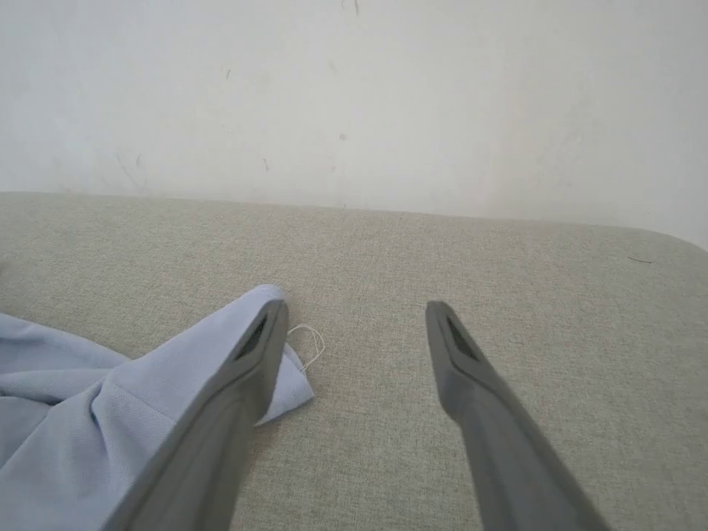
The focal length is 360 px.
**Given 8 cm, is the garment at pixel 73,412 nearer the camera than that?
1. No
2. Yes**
1. No

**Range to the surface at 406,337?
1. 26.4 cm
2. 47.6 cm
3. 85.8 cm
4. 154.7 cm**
1. 26.4 cm

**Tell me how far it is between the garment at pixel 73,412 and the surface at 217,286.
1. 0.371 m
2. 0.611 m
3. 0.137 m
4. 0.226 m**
3. 0.137 m

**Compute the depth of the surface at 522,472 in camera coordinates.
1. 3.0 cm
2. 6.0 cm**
2. 6.0 cm

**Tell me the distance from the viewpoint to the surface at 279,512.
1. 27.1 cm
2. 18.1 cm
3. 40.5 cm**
2. 18.1 cm

